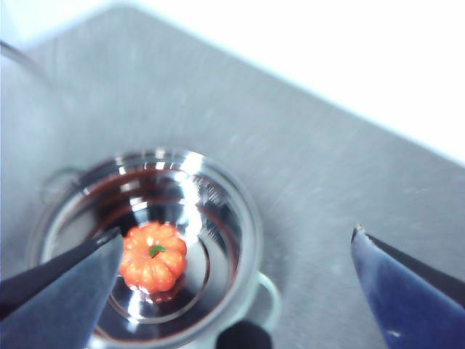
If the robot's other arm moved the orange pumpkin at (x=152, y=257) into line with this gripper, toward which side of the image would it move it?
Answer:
right
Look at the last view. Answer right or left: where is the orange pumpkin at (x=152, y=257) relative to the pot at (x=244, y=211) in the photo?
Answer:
left
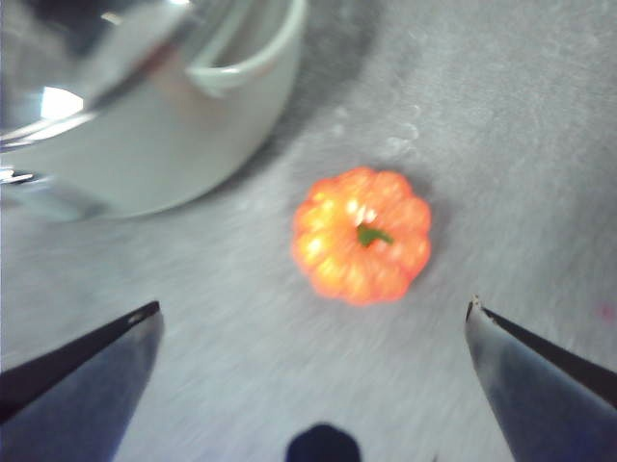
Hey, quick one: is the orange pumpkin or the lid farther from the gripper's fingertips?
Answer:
the lid
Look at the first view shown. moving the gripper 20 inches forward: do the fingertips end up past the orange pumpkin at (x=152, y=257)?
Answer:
yes
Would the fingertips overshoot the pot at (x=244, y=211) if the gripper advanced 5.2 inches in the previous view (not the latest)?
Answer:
no
